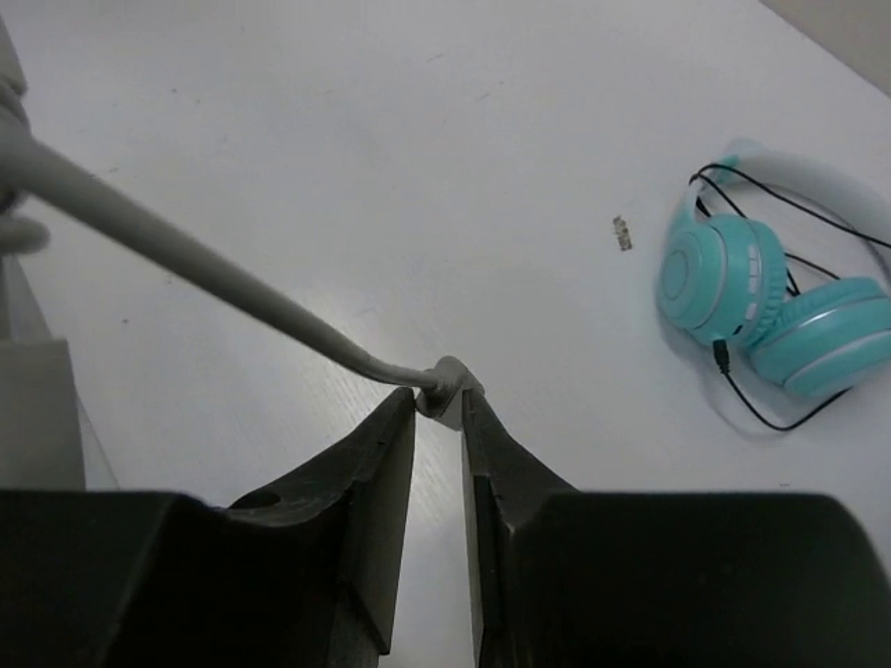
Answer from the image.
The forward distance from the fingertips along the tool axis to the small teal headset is 12 cm.
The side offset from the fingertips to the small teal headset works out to 21 cm to the right.
